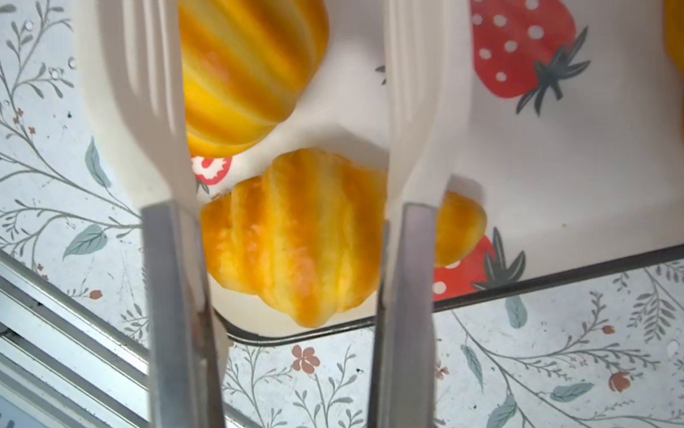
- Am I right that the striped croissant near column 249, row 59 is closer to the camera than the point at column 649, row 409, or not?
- yep
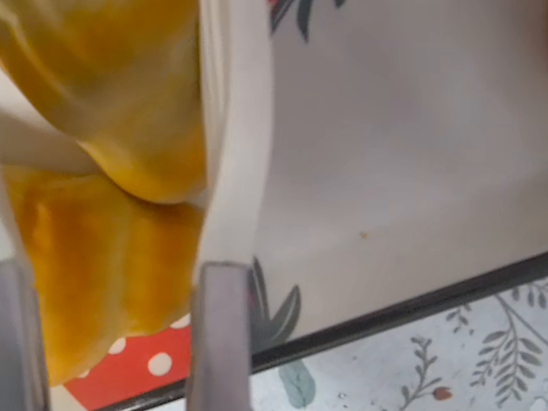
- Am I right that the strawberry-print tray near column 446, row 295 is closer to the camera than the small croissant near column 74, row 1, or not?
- nope
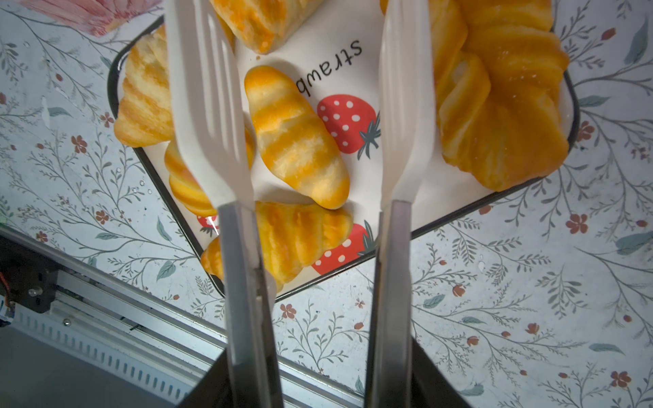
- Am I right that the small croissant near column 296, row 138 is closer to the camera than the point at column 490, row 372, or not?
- yep
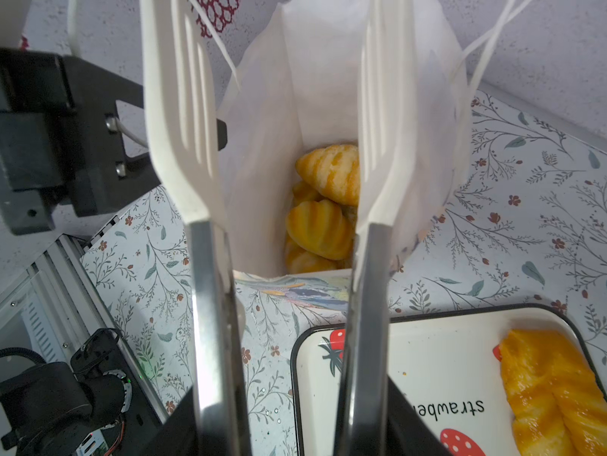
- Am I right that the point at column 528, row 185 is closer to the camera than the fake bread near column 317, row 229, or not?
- nope
